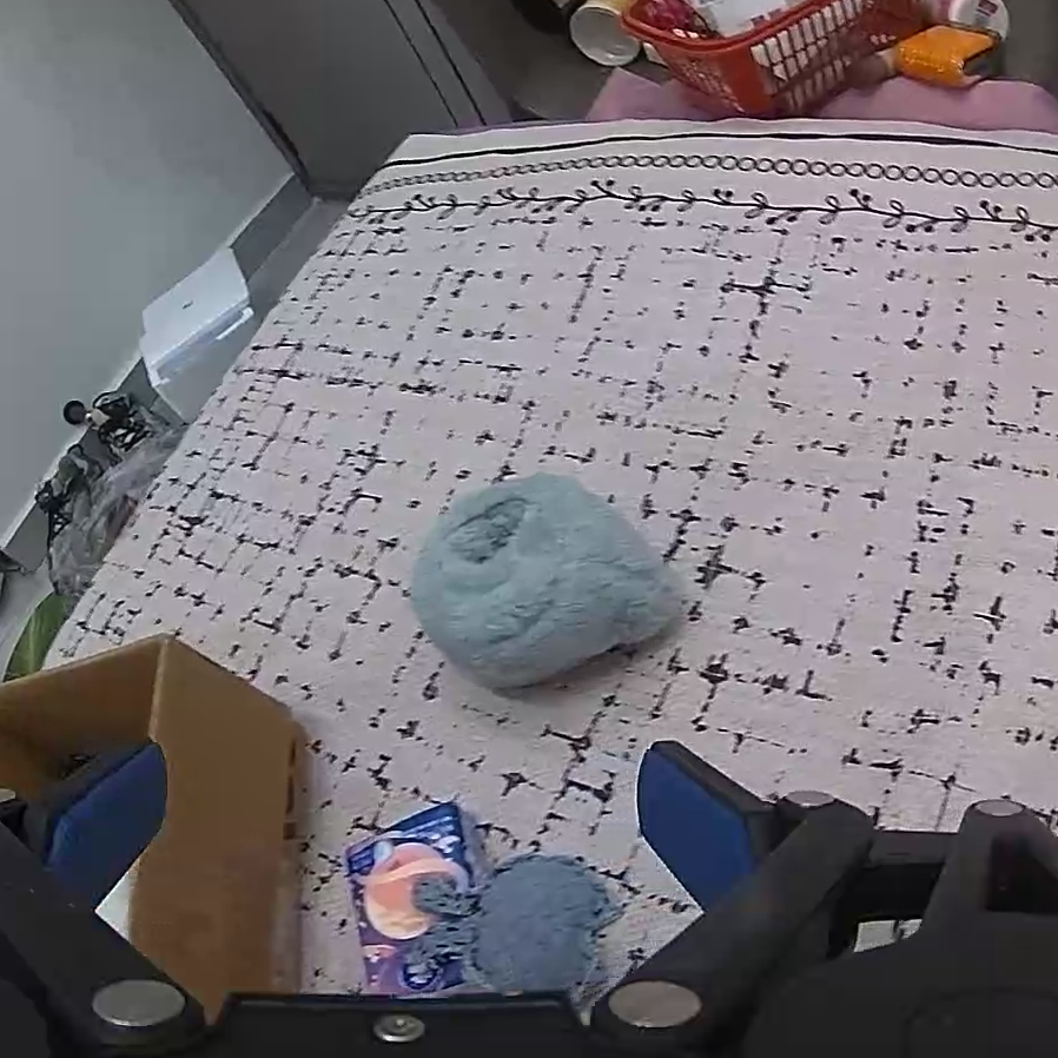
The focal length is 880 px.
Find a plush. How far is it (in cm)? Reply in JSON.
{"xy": [534, 577], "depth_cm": 29.9}
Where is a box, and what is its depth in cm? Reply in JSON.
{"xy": [212, 892], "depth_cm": 29.0}
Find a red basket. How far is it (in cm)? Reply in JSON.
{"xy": [788, 63], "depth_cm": 43.0}
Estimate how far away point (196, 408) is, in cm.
131.7
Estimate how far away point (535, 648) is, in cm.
30.0
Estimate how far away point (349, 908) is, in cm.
33.0
